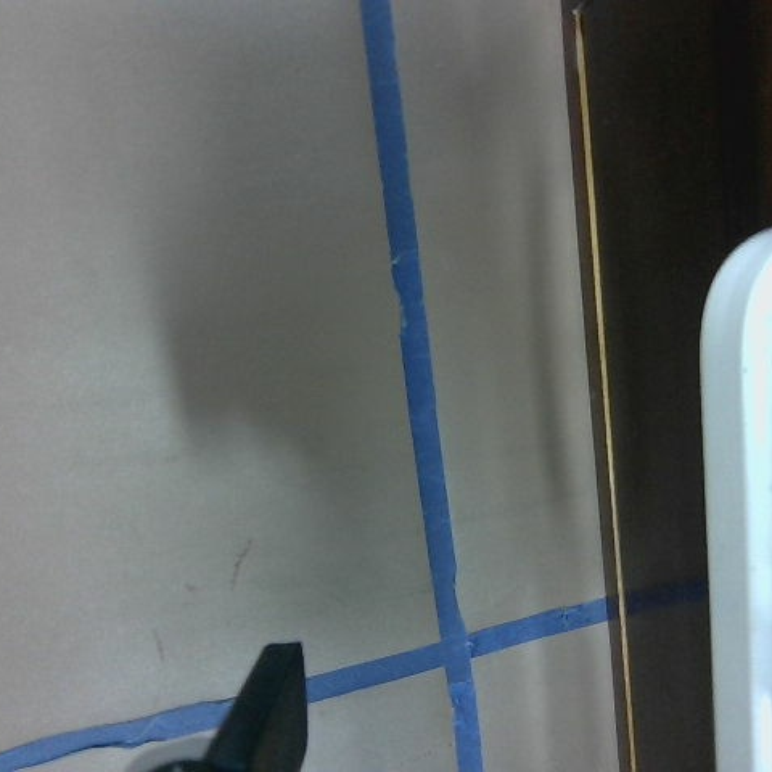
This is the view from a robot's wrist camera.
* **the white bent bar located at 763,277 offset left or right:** right: 4 centimetres
